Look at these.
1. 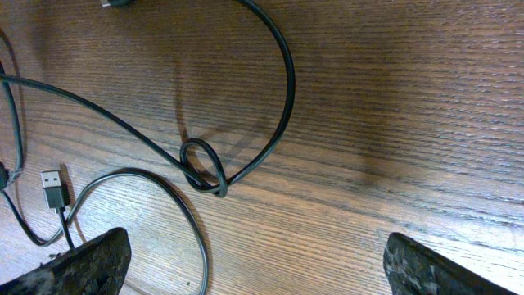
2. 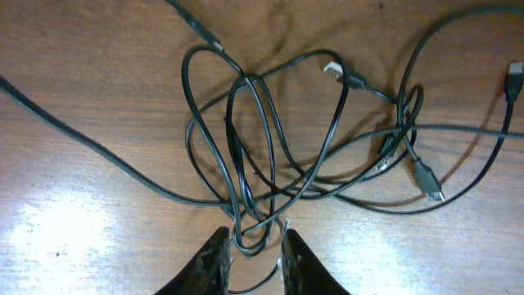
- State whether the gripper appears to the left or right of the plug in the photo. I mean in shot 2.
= left
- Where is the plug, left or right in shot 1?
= left
